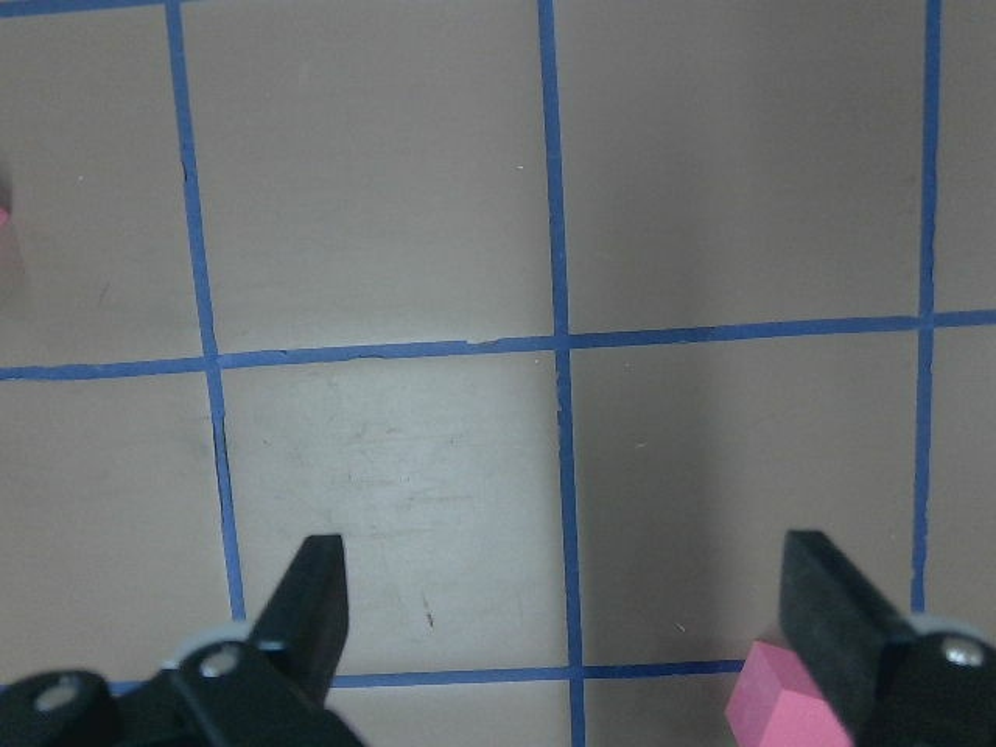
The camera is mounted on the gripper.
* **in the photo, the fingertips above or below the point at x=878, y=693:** above
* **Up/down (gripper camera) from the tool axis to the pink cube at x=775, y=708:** down
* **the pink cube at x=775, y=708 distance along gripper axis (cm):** 25.3
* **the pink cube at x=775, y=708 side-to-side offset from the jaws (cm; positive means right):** 14.7
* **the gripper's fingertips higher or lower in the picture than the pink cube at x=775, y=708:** higher
